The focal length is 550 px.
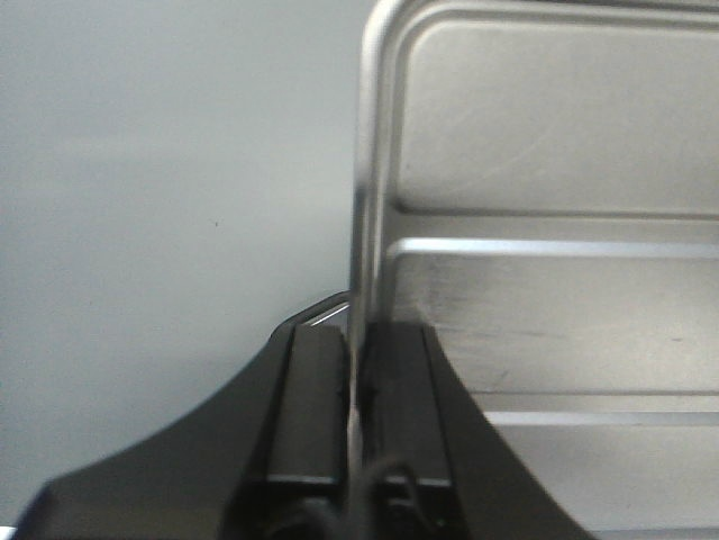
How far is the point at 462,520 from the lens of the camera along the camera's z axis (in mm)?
62

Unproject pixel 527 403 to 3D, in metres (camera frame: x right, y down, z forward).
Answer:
(0.043, 0.038, 0.133)

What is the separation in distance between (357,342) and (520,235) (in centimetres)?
4.1

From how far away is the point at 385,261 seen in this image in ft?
0.375

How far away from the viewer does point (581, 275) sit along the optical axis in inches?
4.74

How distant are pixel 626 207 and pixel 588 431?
0.185 ft

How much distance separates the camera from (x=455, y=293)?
0.119 m

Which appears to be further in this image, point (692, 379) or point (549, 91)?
point (692, 379)

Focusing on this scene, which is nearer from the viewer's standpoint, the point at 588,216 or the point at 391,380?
the point at 391,380

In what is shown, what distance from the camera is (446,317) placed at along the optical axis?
121 millimetres

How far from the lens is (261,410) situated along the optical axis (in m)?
0.080

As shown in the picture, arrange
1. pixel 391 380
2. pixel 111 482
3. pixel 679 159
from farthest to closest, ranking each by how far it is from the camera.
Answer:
pixel 679 159
pixel 391 380
pixel 111 482

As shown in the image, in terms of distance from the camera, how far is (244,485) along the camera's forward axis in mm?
63

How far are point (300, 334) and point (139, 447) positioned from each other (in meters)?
0.044

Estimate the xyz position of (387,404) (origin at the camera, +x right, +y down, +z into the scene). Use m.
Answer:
(0.006, 0.024, 0.085)

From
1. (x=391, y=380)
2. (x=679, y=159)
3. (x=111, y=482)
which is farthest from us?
(x=679, y=159)

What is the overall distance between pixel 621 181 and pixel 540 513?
0.078 m

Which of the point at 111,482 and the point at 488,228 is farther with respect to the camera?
the point at 488,228

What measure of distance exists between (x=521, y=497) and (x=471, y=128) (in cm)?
7.0

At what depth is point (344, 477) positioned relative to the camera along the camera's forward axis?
3.00 inches

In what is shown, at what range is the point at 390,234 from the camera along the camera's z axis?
11.4 cm

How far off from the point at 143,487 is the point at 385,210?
0.070 m

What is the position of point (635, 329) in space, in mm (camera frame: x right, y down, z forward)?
(65, 19, 127)
